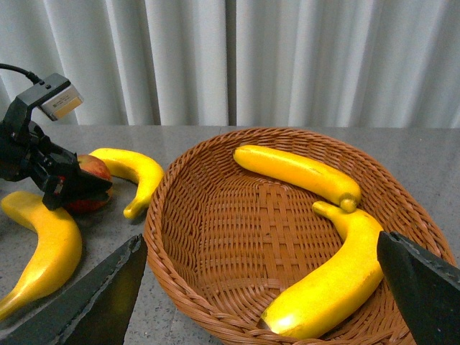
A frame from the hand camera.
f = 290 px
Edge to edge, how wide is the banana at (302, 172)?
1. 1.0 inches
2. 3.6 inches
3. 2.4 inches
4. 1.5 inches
4
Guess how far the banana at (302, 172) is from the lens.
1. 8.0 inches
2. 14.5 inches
2
